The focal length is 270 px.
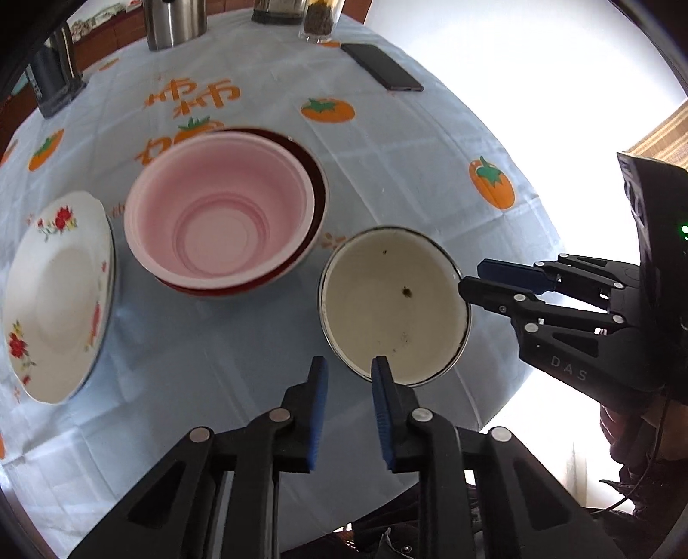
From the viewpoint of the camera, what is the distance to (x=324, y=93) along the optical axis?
260 mm

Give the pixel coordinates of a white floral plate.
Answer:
(56, 296)

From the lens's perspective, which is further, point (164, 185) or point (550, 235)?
point (550, 235)

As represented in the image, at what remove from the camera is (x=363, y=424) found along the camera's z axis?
7.22 inches

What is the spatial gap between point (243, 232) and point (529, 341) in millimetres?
188

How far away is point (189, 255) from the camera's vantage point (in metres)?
0.162

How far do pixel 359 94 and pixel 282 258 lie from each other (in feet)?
0.948

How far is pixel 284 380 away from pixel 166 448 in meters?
0.116

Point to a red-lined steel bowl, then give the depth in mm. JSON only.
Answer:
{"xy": [316, 171], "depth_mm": 157}

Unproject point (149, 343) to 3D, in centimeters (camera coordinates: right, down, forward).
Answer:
(-15.0, 3.6, 15.8)

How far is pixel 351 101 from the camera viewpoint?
26.6 cm

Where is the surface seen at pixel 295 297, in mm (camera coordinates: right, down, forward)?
(-38, 1, 194)

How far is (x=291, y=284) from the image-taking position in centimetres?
19.6

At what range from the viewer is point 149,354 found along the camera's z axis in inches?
6.14

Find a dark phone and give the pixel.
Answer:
(382,66)

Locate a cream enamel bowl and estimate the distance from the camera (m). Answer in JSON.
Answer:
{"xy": [394, 305], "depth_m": 0.213}

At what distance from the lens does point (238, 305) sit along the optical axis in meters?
0.182

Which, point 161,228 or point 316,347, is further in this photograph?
point 316,347

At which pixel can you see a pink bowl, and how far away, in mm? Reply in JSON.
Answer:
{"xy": [219, 219], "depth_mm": 175}

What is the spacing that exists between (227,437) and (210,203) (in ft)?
0.546

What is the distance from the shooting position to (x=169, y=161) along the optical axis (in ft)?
0.419

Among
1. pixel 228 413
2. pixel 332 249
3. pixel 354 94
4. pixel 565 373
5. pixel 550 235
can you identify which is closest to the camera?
pixel 565 373
